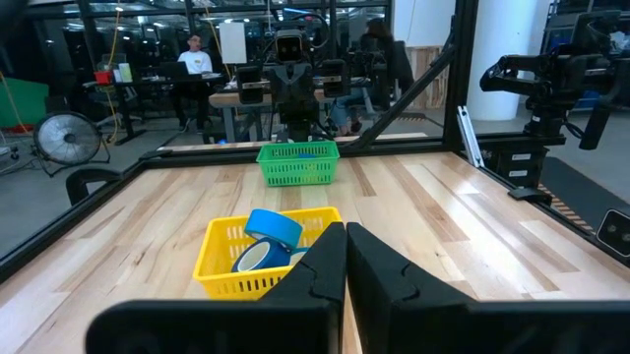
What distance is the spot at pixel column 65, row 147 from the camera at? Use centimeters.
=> 310.9 centimeters
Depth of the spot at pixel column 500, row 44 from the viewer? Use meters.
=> 3.830 meters
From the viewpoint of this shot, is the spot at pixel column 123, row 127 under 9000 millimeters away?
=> yes
